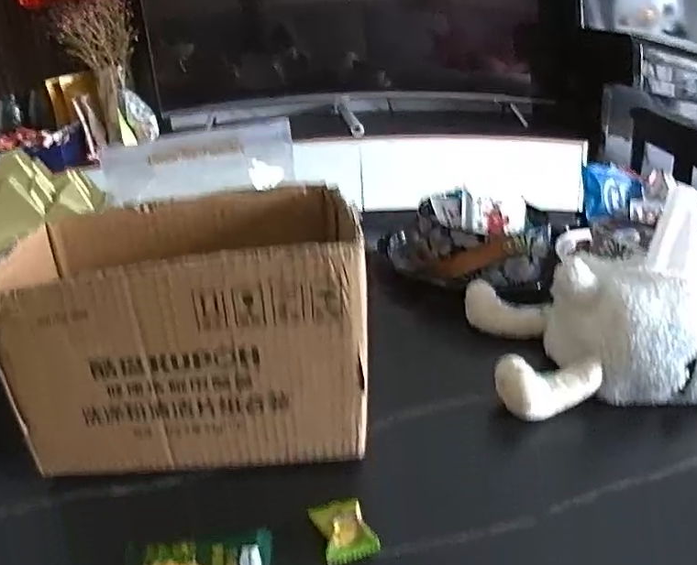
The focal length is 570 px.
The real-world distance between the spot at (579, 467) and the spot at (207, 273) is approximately 282 mm.
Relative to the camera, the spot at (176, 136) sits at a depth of 553 mm.
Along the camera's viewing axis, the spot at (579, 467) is 365 mm out.
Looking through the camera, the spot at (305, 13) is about 1569 mm away.
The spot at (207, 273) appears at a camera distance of 292 mm.
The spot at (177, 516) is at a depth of 322 mm.
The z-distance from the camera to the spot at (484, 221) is 575 mm.
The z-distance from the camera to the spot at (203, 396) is 324 mm.
